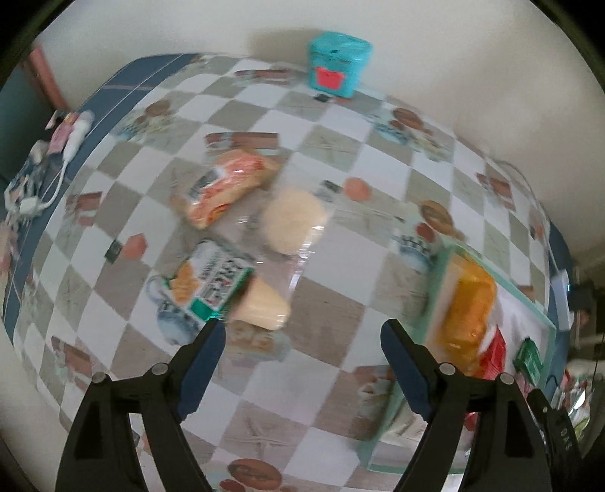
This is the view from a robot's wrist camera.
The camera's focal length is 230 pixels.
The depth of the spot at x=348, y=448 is 16cm.
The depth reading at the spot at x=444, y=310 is 21cm.
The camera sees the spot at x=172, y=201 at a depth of 22cm.
